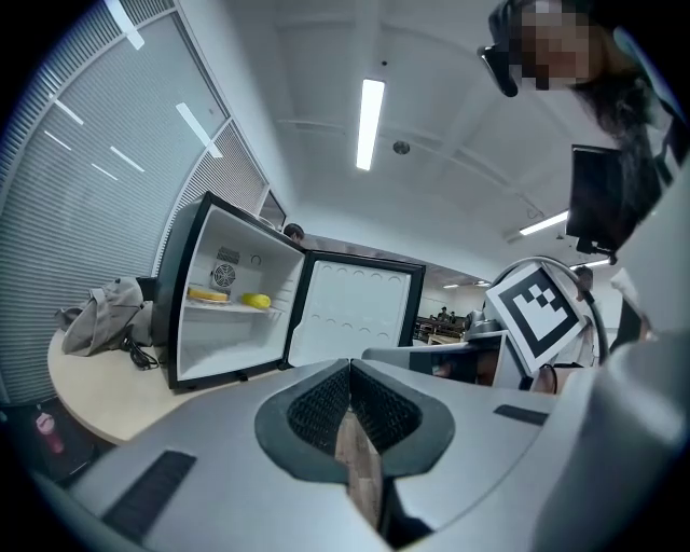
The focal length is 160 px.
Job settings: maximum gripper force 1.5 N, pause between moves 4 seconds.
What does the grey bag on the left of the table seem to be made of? Fabric
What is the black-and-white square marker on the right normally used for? It is normally used to help a camera track position and orientation.
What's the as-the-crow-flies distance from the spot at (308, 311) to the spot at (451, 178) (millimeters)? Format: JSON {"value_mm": 2841}
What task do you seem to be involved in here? Handling items in a mini fridge
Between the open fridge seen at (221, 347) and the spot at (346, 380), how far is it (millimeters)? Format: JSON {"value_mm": 594}
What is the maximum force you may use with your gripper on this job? 1.5 N
